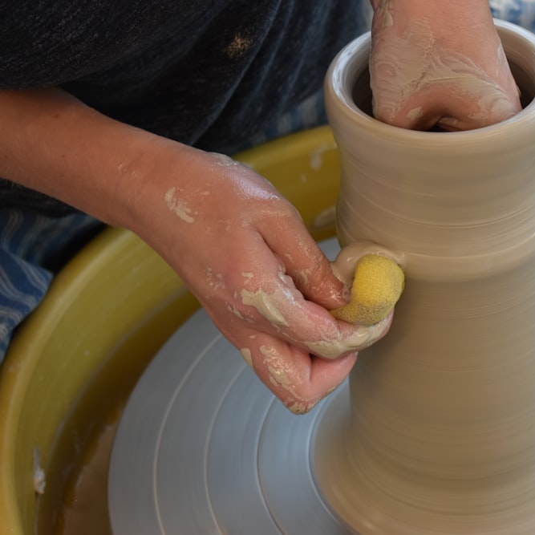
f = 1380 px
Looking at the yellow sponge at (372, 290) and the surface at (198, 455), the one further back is the surface at (198, 455).
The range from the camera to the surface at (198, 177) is 70.7 centimetres.
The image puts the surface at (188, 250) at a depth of 70.1 centimetres.
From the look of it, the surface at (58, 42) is 73.2 centimetres from the camera.
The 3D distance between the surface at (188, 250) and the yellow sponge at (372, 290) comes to 10.2 centimetres.
